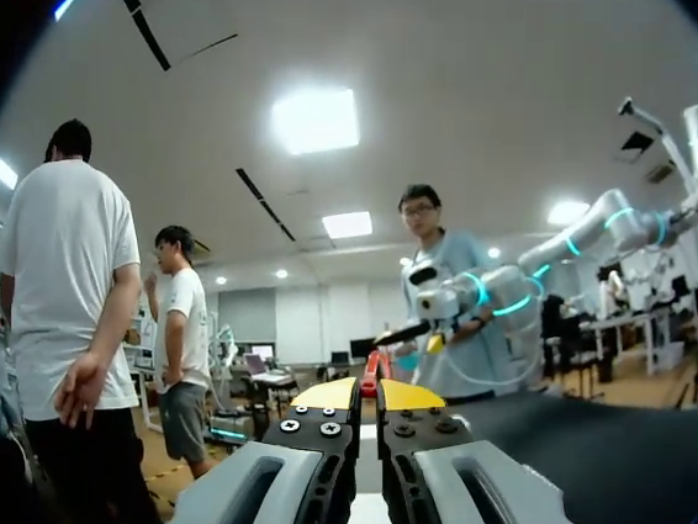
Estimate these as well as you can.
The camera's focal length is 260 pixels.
The spot at pixel (x=350, y=254) vs the spot at pixel (x=465, y=133): is the first one nearer the camera? No
whether the spot at pixel (x=249, y=315) is farther from the viewer than the spot at pixel (x=270, y=116) Yes
I'd like the distance from the camera to the spot at pixel (x=541, y=96). The spot at pixel (x=541, y=96) sits about 4.5 ft away.
Can you tell how far the spot at pixel (x=498, y=165) is from the camera? Looks like 7.6 ft.
In three-dimensional space, how far apart are the spot at pixel (x=541, y=96) and the spot at pixel (x=249, y=315)? Estimated: 20.2 ft.
Say the depth of the spot at pixel (x=299, y=232). Somewhere near 11.7 ft.
Estimate the distance that separates the spot at pixel (x=299, y=232) and the spot at pixel (x=465, y=133). 8.1 ft or so.
